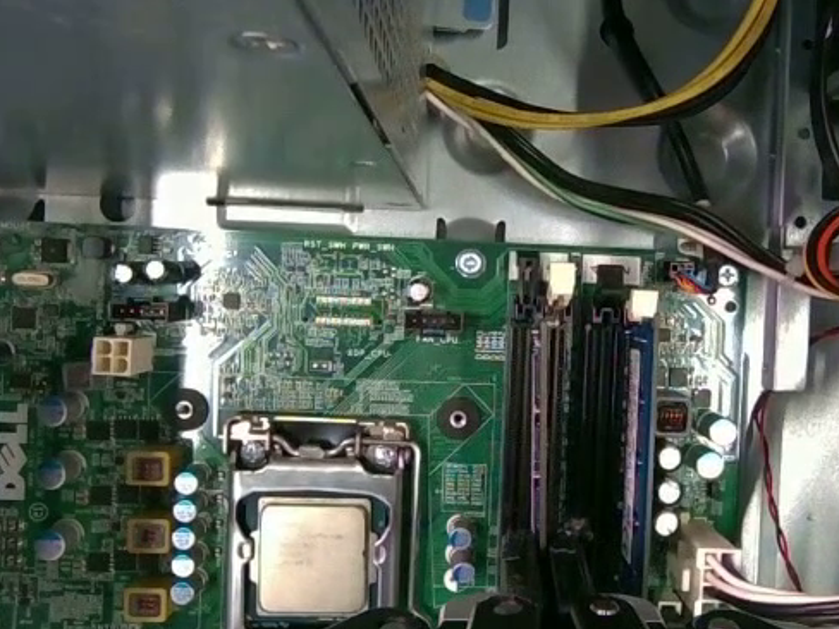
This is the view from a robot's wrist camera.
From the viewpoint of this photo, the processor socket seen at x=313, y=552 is 7.2 in away.
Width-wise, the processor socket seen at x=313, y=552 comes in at 1.2 in.
